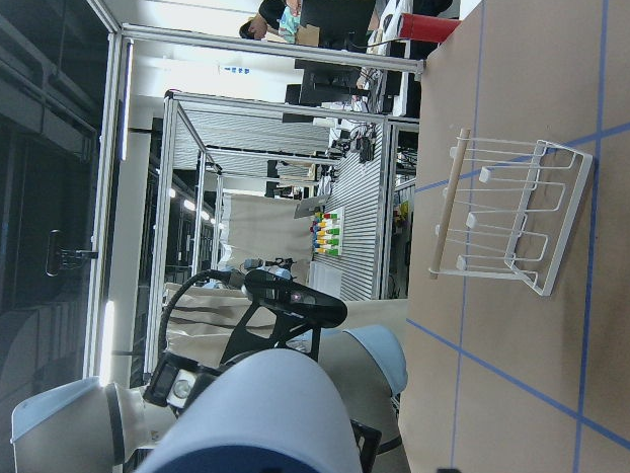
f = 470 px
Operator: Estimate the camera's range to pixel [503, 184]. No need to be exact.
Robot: about 91 cm
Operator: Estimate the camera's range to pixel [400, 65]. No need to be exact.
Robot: about 140 cm
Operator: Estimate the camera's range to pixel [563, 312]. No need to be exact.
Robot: about 70 cm
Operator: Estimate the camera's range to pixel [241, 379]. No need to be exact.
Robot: about 17 cm
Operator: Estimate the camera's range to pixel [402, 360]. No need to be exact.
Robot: about 48 cm
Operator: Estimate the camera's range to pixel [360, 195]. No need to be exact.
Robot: about 239 cm
